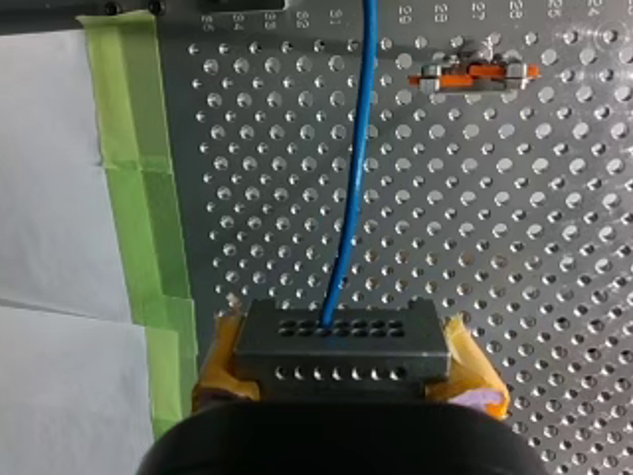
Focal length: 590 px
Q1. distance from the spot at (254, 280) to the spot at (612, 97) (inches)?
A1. 9.8 inches

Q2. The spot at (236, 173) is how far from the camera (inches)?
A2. 15.5 inches

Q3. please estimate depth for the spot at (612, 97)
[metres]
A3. 0.326 metres

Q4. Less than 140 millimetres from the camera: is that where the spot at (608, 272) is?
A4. No

